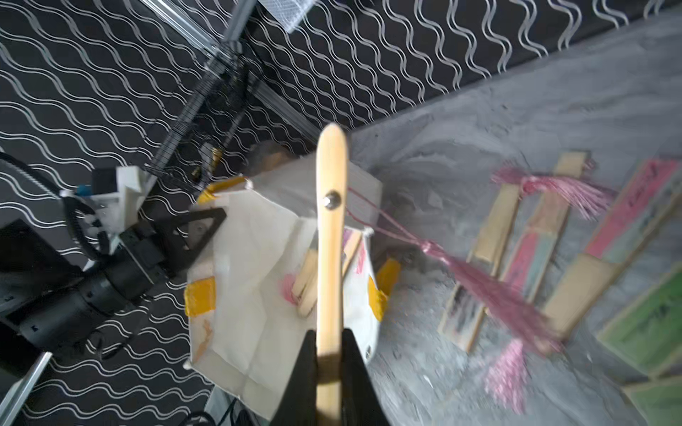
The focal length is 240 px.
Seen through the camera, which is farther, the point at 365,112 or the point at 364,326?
the point at 365,112

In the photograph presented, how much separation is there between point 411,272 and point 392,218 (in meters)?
0.109

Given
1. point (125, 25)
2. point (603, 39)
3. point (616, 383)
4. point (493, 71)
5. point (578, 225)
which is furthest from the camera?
point (125, 25)

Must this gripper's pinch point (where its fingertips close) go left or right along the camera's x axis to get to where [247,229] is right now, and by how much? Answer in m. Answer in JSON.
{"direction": "left", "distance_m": 0.137}

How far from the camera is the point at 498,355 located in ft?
0.873

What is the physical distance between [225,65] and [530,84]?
696 millimetres

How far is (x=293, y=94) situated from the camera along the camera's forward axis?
0.714m

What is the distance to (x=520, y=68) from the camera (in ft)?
1.362

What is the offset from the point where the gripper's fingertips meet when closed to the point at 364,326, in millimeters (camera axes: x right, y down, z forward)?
(43, 97, 227)

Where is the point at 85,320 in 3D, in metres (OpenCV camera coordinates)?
(-0.268, 0.112, 0.258)

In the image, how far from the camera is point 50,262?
0.806 feet

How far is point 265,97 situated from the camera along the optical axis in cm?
74.7

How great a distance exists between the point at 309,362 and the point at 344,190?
2.08 inches

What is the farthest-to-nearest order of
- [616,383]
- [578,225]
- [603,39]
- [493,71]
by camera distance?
[493,71], [603,39], [578,225], [616,383]

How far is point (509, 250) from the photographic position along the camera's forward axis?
303 millimetres

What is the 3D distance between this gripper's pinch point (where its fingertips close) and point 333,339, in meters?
0.020

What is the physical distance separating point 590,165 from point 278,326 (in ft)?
1.622

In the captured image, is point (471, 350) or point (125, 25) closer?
point (471, 350)

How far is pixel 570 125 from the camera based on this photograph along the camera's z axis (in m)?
0.315

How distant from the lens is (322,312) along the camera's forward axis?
0.261ft

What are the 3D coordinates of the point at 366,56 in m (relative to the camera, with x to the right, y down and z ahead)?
(0.076, -0.320, 0.533)

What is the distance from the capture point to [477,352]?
28.1 cm

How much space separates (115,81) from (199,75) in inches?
7.58

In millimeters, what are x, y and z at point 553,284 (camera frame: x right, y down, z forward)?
(239, 76, 258)

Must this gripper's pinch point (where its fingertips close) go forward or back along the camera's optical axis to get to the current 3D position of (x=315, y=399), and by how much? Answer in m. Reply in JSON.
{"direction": "back", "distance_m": 0.030}

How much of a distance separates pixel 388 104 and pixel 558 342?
1.775ft

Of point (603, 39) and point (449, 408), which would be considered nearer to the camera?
point (449, 408)
